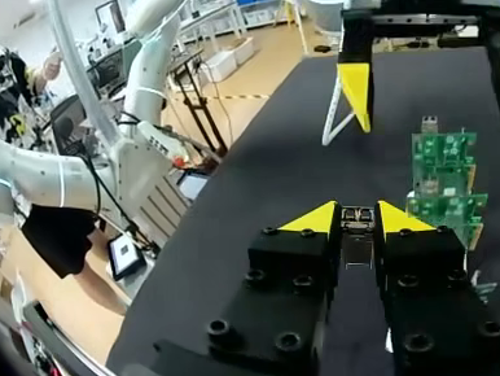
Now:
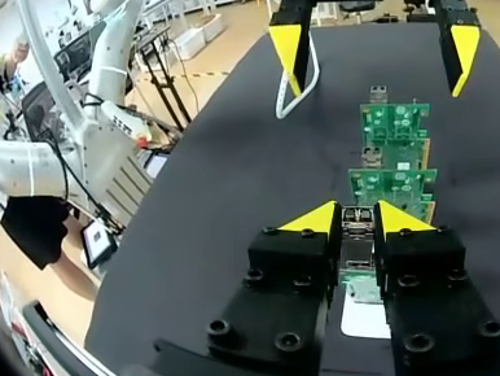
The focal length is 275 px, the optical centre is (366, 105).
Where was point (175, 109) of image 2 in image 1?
[207, 130]
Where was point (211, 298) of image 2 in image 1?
hidden
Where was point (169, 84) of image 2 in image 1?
[202, 106]
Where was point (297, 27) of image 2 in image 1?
[365, 66]
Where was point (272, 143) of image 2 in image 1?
[317, 168]
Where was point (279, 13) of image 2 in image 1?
[343, 50]
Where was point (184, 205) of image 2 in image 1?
[227, 226]
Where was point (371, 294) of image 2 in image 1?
hidden
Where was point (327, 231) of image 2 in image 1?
on the gripper
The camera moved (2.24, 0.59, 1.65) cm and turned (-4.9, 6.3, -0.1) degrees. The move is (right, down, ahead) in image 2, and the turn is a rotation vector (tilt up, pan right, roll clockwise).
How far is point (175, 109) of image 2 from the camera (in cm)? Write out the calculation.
Same point in image 1: (207, 130)
Lens distortion: too large to triangulate
Depth by eye ≈ 174.6 cm
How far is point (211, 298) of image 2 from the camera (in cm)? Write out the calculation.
Same point in image 1: hidden, so can't triangulate
Depth by eye ≈ 22.5 cm
